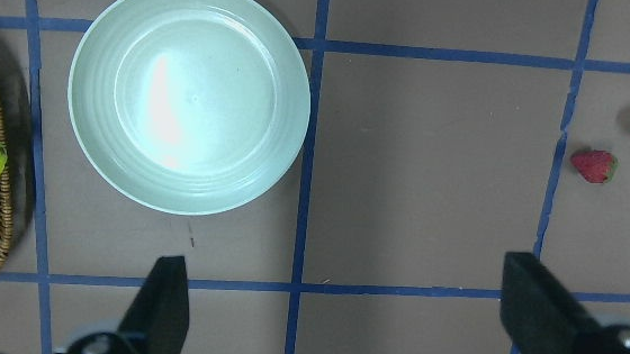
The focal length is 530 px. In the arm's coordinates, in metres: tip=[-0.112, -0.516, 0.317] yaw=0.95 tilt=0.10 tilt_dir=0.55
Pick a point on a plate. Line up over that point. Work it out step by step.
Plate: at (188, 88)
Spot straight below the gripper: (295, 98)
Offset right in the picture: about -0.092 m
Offset up in the picture: about 0.009 m
Picture right, in the arm's axes = (cos(yaw), sin(yaw)) = (cos(0.95), sin(0.95)) = (0.582, 0.813)
Picture up, in the arm's axes = (-sin(yaw), cos(yaw)) = (-0.813, 0.582)
Move = offset right * picture right + offset up * picture up = -0.092 * (0.582, 0.813) + 0.009 * (-0.813, 0.582) = (-0.061, -0.070) m
Target = tip + move = (-0.112, -0.516) + (-0.061, -0.070) = (-0.173, -0.586) m
Distance to move = sqrt((-0.061)^2 + (-0.070)^2) = 0.093 m
Lined up already (within 0.02 m)? 0.093 >= 0.02, so no
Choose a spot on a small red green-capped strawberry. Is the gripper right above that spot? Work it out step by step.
Small red green-capped strawberry: at (595, 166)
Spot straight below the gripper: (295, 98)
Offset right in the picture: about 0.273 m
Offset up in the picture: about -0.071 m
Picture right, in the arm's axes = (cos(yaw), sin(yaw)) = (cos(0.95), sin(0.95)) = (0.582, 0.813)
Picture up, in the arm's axes = (-sin(yaw), cos(yaw)) = (-0.813, 0.582)
Move = offset right * picture right + offset up * picture up = 0.273 * (0.582, 0.813) + (-0.071) * (-0.813, 0.582) = (0.217, 0.181) m
Target = tip + move = (-0.112, -0.516) + (0.217, 0.181) = (0.105, -0.335) m
Distance to move = sqrt(0.217^2 + 0.181^2) = 0.283 m
Lined up (within 0.02 m)? 0.283 >= 0.02, so no
